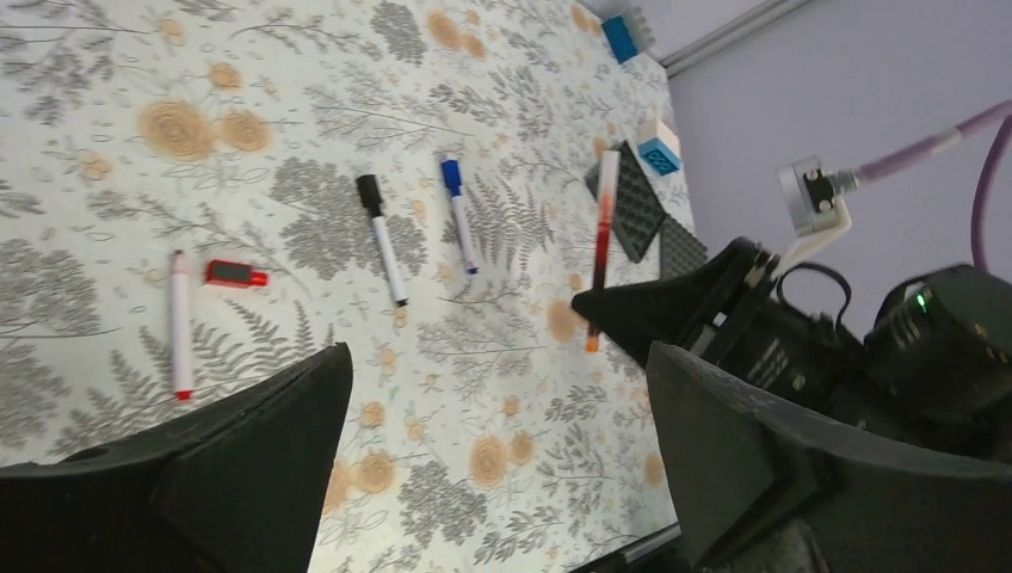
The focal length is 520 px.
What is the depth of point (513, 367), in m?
0.47
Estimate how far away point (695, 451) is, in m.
0.11
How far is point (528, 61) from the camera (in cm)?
60.0
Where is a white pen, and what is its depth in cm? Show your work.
Location: (180, 275)
Endpoints: (179, 250), (183, 400)
Span in the image = sqrt((183 - 179)**2 + (400 - 250)**2) = 150 px
Real span ~ 8.6 cm
Depth = focal length * real span / span in the image = 520 * 8.6 / 150 = 29.8 cm
